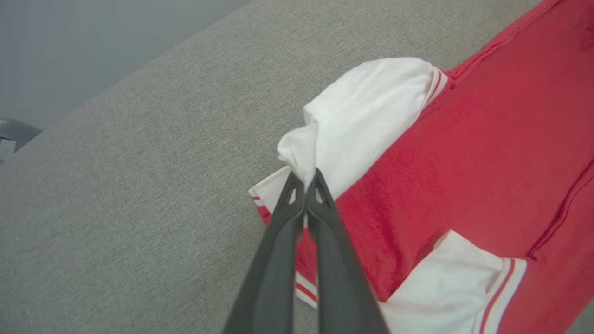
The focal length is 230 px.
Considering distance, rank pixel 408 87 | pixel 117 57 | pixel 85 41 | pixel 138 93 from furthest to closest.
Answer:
pixel 117 57
pixel 85 41
pixel 138 93
pixel 408 87

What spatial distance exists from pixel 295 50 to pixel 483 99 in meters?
0.184

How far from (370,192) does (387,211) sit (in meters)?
0.019

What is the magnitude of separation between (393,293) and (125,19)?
1.759ft

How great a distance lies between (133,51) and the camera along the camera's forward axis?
0.415m

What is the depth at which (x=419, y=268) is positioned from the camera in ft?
0.530

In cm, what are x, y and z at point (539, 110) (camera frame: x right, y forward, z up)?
(22.2, 19.8, 4.4)

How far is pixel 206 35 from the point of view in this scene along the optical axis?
257 millimetres

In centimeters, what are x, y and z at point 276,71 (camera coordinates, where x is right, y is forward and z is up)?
(-2.1, 22.4, 8.7)

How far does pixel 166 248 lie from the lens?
17.8 centimetres

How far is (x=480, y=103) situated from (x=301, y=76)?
16.6cm

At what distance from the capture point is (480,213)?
0.572 feet

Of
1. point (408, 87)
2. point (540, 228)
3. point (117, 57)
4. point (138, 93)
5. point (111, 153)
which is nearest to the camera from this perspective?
point (408, 87)

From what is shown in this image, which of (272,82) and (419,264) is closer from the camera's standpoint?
(419,264)

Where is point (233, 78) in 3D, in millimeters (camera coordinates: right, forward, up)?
(-64, 226, 81)

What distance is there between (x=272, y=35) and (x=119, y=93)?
0.582ft

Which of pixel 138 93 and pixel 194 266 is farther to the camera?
pixel 138 93

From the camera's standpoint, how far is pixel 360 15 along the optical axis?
0.798 ft

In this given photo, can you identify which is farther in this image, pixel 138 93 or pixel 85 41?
pixel 85 41

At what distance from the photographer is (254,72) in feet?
0.742

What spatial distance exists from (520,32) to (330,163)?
27.1 centimetres

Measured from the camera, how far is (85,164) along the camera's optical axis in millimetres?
208

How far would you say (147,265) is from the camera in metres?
0.176
